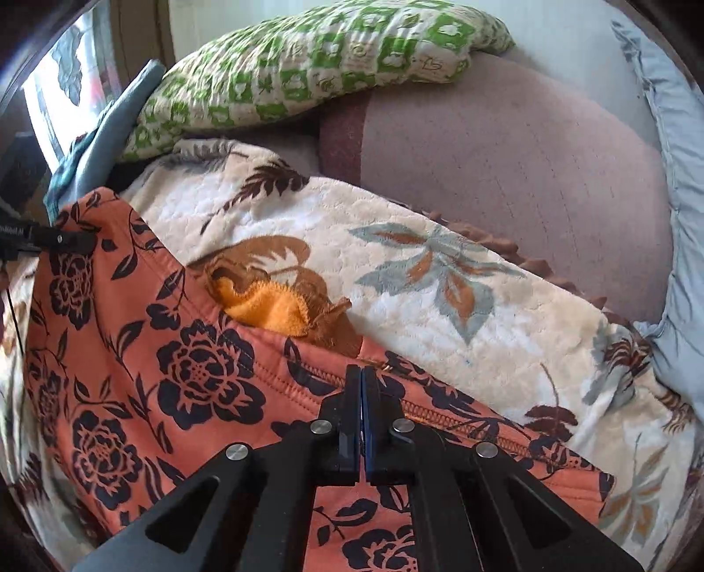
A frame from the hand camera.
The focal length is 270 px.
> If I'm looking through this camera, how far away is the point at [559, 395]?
7.1 inches.
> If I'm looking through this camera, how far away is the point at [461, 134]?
10.0 inches.
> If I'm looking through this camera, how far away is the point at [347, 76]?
9.5 inches.
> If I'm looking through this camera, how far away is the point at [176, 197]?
12.0 inches.
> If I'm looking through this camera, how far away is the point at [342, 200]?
11.4 inches.
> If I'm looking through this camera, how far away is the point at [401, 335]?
8.5 inches.
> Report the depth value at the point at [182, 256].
Maybe 9.9 inches.
